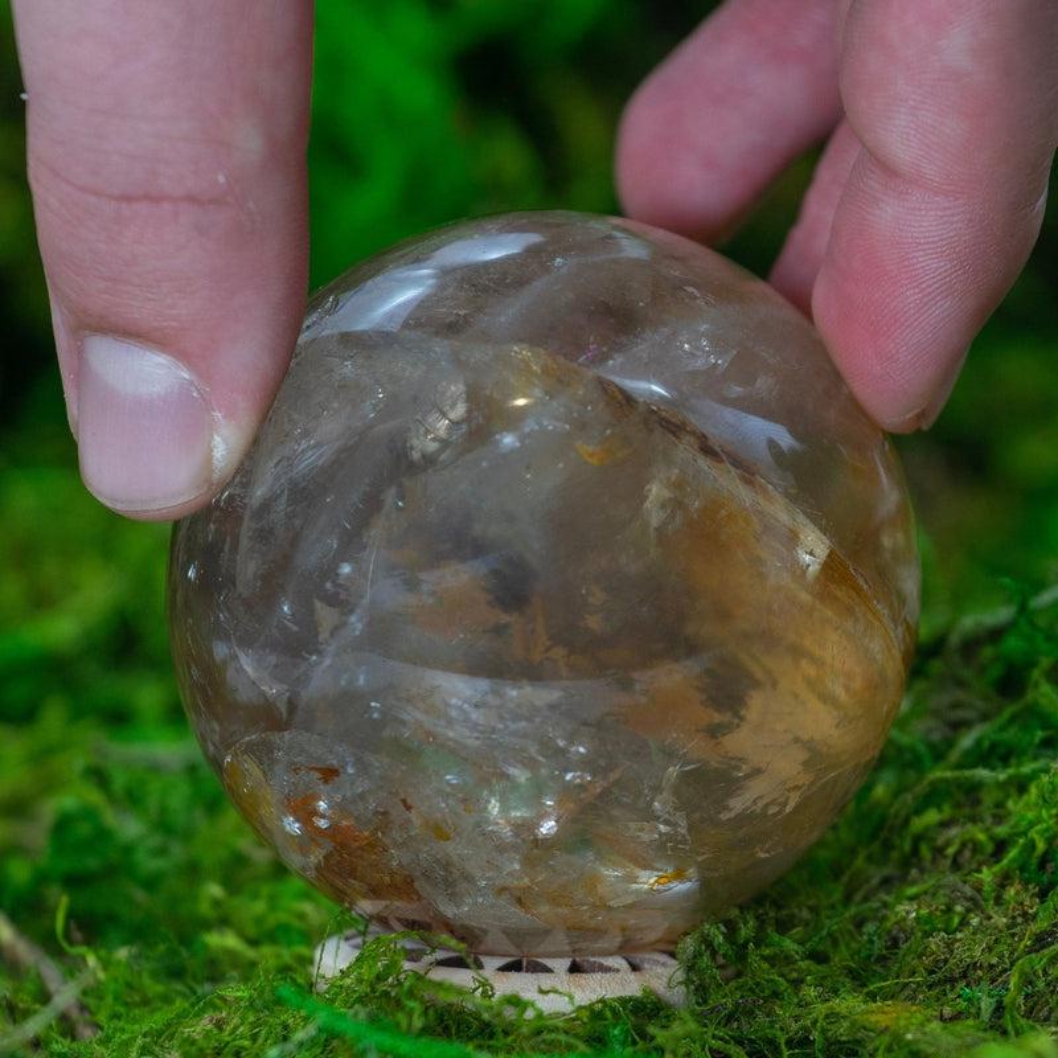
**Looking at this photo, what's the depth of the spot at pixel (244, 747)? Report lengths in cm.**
approx. 17.0 centimetres

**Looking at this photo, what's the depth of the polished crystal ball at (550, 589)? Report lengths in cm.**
approx. 15.8 centimetres

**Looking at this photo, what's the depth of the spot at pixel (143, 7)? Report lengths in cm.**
approx. 15.6 centimetres

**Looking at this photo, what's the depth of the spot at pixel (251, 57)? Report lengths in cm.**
approx. 15.9 centimetres

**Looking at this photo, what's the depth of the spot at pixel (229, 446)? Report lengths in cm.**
approx. 16.6 centimetres

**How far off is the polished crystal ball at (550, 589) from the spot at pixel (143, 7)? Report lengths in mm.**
approx. 52 millimetres

